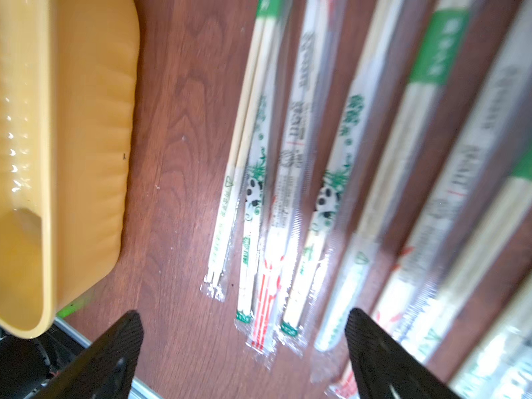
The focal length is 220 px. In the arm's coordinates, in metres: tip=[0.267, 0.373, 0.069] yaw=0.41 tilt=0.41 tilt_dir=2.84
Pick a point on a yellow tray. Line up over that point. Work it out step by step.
Yellow tray: pixel (57, 179)
Going straight down, the gripper lands at: (275, 263)
Offset right in the image ≈ -0.113 m
Offset up in the image ≈ 0.052 m
Image right, in the arm's axes = (cos(yaw), sin(yaw)) = (cos(0.41), sin(0.41)) = (0.917, 0.399)
Image up, in the arm's axes = (-sin(yaw), cos(yaw)) = (-0.399, 0.917)
Move = offset right · image right + offset up · image up = -0.113 · (0.917, 0.399) + 0.052 · (-0.399, 0.917) = (-0.124, 0.003) m
Target = tip + move = (0.267, 0.373) + (-0.124, 0.003) = (0.143, 0.376) m
Length of the move = √((-0.124)² + 0.003²) = 0.124 m
Lined up already (within 0.02 m)? 0.124 ≥ 0.02, so no
